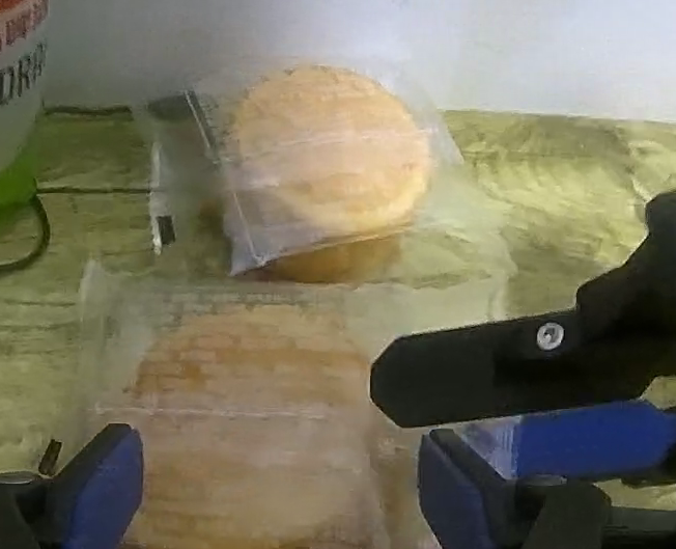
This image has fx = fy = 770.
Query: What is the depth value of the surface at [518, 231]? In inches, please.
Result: 12.0 in.
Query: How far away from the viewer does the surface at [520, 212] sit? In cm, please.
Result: 31.3 cm.
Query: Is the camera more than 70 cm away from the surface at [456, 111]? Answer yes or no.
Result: No.
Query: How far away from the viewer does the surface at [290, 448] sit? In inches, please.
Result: 6.9 in.
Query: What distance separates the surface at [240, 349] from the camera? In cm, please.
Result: 18.2 cm.
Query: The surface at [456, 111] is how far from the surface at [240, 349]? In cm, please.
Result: 19.5 cm.
